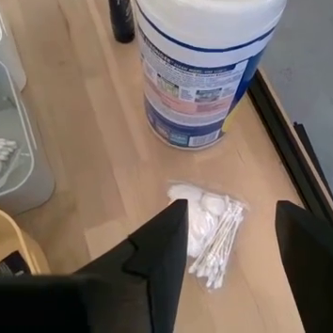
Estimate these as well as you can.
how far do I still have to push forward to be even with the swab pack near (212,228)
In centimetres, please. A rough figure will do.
Around 18 centimetres to go.
